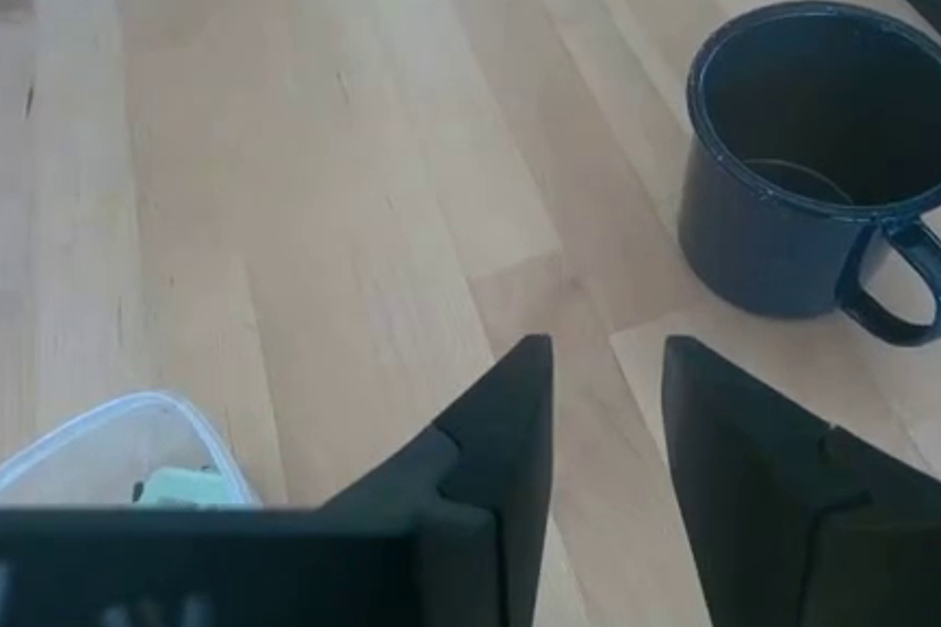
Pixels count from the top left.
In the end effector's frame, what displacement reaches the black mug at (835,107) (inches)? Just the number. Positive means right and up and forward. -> 4.5, 0.6, 8.2
